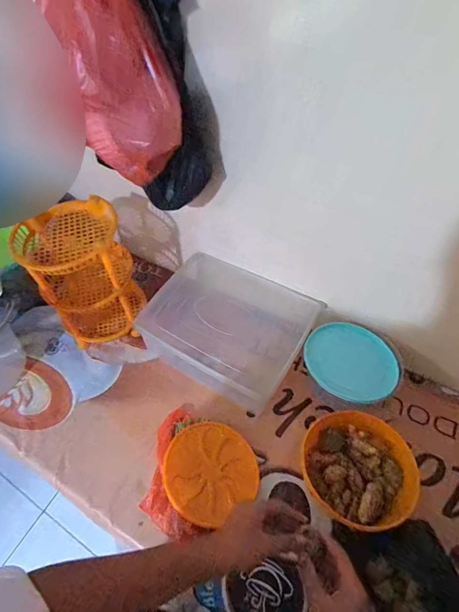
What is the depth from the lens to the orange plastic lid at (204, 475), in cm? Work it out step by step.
Edge pixels: (210, 420), (210, 529)
Actual span across the line of sight: about 22.2 cm
Apparent span = 529 - 420 = 109 px
Focal length: about 350 px
Depth = focal length * actual span / apparent span = 350 * 22.2 / 109 = 71.3 cm
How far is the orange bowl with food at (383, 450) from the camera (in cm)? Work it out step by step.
Edge pixels: (360, 412), (360, 531)
Actual span across the line of sight: about 22.7 cm
Apparent span = 531 - 412 = 119 px
Depth = focal length * actual span / apparent span = 350 * 22.7 / 119 = 66.8 cm
